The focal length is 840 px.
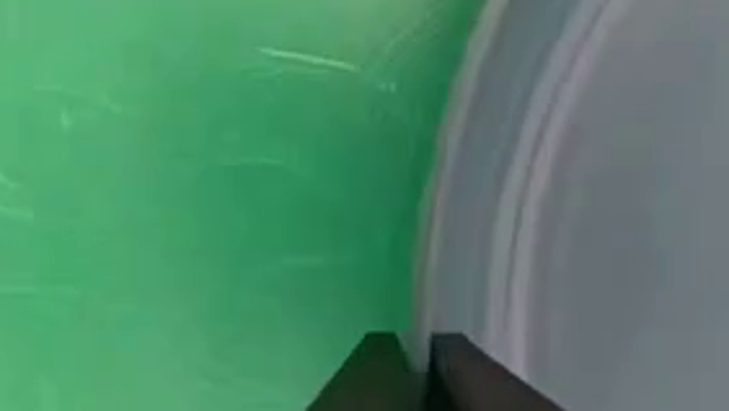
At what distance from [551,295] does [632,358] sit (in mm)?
16

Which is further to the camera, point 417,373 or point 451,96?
point 451,96

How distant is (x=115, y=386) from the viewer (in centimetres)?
13.2

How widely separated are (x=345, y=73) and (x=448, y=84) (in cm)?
1.5

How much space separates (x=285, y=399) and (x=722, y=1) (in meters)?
0.09

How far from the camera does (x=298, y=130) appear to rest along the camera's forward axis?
12.6cm

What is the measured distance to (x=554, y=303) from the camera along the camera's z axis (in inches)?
4.89

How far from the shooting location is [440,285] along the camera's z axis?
0.403 ft

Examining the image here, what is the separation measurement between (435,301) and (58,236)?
58 millimetres

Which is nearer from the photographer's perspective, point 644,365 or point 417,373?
point 417,373

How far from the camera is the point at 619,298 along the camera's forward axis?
125mm

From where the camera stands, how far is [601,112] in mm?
121

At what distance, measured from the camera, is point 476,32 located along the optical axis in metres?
0.12

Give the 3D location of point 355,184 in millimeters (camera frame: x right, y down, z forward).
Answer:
(-2, -3, 127)

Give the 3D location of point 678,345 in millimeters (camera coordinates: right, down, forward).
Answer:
(47, 21, 127)

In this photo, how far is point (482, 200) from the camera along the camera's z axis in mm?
122

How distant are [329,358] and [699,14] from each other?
0.240 ft

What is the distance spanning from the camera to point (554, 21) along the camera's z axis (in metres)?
0.12

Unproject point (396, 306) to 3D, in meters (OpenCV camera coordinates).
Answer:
(0.005, 0.015, 0.128)

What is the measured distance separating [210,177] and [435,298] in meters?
0.04
